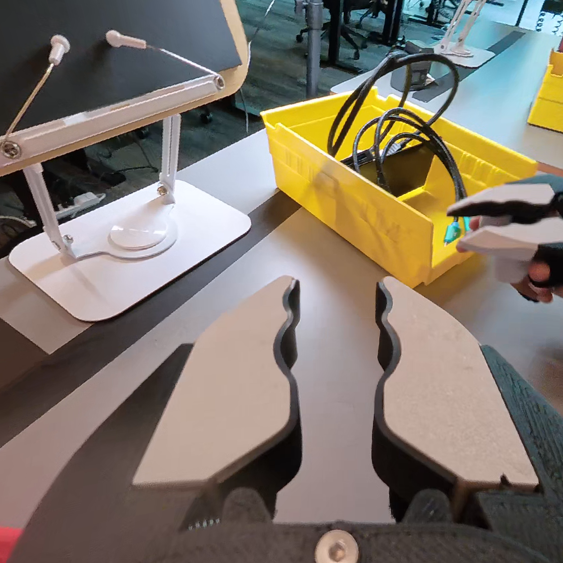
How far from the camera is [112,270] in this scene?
0.429m

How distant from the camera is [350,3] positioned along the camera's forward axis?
3258 millimetres

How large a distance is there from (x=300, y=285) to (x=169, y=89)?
0.722 feet

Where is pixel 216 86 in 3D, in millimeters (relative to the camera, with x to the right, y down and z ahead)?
(-56, -186, 382)

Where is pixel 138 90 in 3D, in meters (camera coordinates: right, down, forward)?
(-0.114, -0.158, 0.345)

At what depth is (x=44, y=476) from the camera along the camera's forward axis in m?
0.283

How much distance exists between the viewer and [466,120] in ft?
2.354

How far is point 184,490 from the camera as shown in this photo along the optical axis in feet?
0.205

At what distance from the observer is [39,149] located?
0.294 meters

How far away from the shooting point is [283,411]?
0.074m

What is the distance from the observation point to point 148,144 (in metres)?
2.168

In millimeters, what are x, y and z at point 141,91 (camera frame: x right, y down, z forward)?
(-112, -158, 347)

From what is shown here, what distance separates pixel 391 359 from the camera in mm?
93
